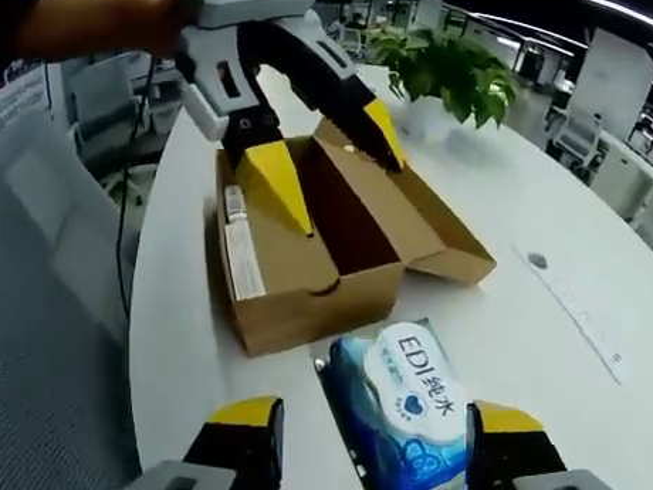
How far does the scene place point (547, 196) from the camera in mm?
587

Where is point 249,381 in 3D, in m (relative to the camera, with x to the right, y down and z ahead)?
(-0.078, 0.128, 0.261)

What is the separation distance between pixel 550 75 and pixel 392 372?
6.656 meters

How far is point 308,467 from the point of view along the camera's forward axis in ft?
0.667

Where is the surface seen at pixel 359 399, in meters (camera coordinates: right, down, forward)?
(0.023, 0.120, 0.211)

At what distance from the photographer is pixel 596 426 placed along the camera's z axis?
0.196 m

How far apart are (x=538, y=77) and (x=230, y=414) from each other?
6834 millimetres

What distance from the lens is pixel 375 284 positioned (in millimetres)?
264

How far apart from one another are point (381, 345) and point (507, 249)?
32.8cm

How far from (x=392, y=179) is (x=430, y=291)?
0.232 metres

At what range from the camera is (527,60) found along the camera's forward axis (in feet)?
14.031

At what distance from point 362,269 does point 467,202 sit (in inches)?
12.03

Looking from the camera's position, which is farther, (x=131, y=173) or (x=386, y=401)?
(x=131, y=173)

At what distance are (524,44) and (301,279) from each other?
22.720 ft

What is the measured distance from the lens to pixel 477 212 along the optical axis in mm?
493

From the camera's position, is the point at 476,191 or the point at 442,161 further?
the point at 442,161

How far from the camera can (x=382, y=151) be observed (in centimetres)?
16.1

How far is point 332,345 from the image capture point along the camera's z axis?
25.0 cm

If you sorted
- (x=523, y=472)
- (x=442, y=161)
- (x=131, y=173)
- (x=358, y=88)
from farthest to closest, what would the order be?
(x=131, y=173) → (x=442, y=161) → (x=358, y=88) → (x=523, y=472)

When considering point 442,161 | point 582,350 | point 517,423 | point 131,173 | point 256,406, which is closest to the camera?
point 517,423

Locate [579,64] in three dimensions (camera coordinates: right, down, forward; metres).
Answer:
(4.352, -3.483, 3.221)

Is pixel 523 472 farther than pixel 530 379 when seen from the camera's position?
No

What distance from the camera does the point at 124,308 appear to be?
0.326m
